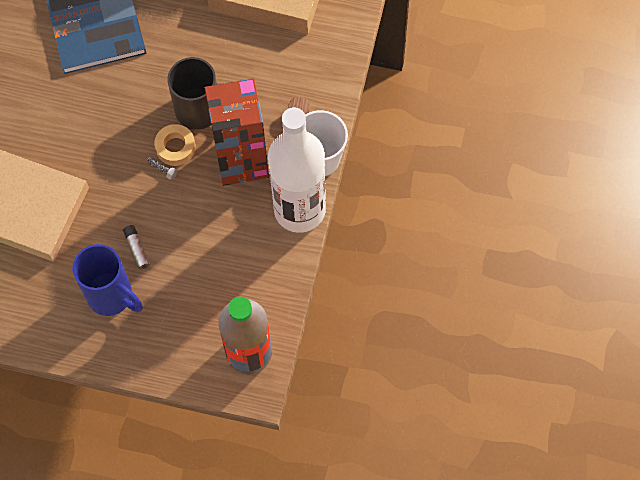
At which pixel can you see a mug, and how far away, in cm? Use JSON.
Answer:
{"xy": [191, 86], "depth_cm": 219.9}

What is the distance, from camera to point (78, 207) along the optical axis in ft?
7.015

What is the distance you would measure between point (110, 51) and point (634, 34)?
119.4 cm

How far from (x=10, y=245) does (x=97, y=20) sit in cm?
37.9

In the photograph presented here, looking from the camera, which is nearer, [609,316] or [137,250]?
[137,250]

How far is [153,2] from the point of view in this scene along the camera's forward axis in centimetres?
226.7

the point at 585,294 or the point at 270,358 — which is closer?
the point at 270,358

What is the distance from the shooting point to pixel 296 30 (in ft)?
7.353

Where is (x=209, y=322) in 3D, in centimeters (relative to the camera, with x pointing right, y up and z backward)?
(-15.7, -11.7, -207.8)

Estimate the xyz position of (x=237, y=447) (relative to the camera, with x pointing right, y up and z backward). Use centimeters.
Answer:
(-14.9, -37.4, -264.2)

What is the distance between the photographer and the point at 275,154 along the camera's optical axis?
194.2 cm

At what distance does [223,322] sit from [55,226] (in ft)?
1.112

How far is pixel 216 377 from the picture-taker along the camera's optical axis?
204.9 centimetres

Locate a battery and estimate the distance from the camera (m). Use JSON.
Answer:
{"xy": [136, 247], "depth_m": 2.101}

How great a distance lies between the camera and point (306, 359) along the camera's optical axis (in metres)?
2.700

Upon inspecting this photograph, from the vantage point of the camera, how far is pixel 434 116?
9.433 feet

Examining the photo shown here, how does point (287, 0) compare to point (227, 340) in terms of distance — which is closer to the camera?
point (227, 340)

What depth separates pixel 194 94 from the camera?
7.231ft

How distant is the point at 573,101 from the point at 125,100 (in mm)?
1044
